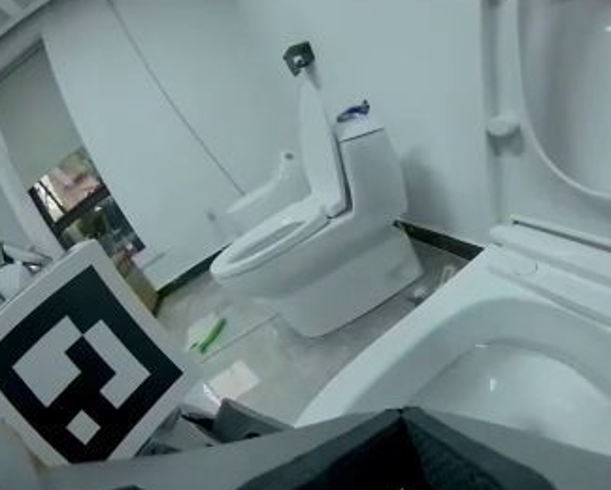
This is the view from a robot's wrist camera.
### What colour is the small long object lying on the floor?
It is bright green.

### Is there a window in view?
Yes, on the left.

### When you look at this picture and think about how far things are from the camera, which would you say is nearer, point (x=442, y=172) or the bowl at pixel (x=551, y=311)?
The bowl at pixel (x=551, y=311).

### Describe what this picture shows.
It is a tilted view of a room with several white toilets, a grey floor, pale walls and a black-and-white square marker near the camera.

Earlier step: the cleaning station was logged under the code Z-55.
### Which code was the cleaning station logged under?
The cleaning station was logged under Z-55.

